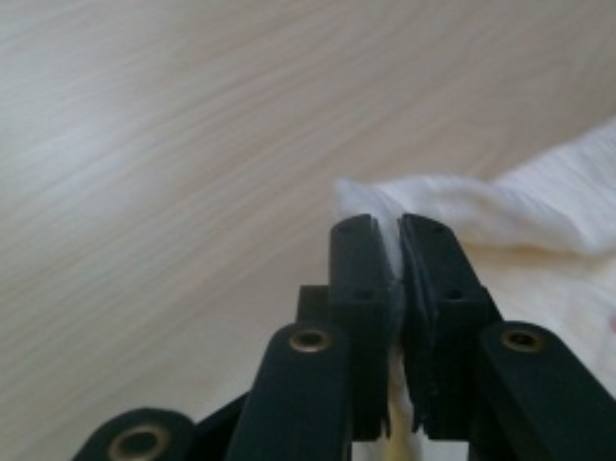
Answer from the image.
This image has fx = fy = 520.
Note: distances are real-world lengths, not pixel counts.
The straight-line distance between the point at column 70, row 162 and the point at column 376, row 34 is 0.220 meters.
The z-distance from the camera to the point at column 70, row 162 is 0.259 meters.
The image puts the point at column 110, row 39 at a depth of 0.336 meters.
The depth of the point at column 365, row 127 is 0.288 meters.
